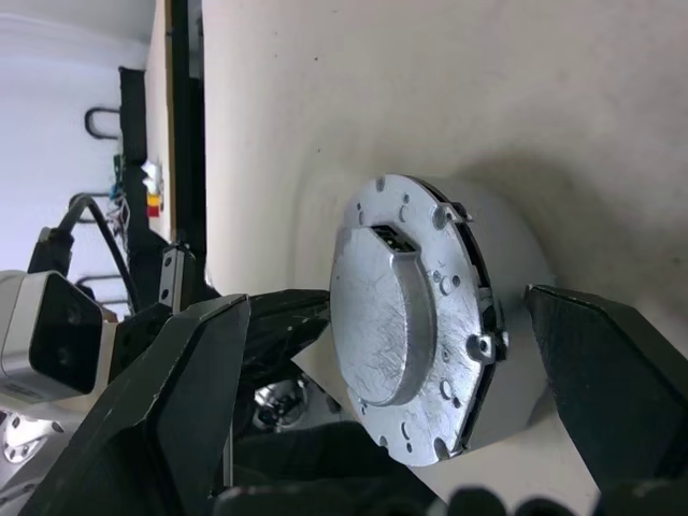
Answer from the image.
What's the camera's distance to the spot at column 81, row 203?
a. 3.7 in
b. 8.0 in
b
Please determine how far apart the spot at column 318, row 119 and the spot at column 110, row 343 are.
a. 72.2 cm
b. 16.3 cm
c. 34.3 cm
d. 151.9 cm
b
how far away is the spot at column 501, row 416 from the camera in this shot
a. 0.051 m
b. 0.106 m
b
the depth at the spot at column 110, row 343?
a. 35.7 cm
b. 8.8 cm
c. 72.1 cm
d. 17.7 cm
d
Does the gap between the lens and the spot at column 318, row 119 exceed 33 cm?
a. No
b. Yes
a
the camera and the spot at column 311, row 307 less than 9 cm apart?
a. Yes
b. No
b
